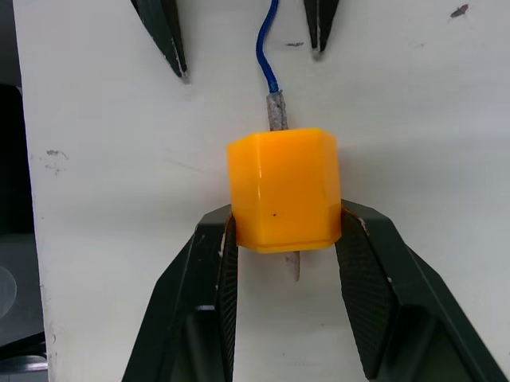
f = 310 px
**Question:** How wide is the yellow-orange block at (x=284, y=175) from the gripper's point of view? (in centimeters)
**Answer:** 3.1 cm

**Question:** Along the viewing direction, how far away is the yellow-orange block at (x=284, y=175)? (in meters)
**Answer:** 0.079 m

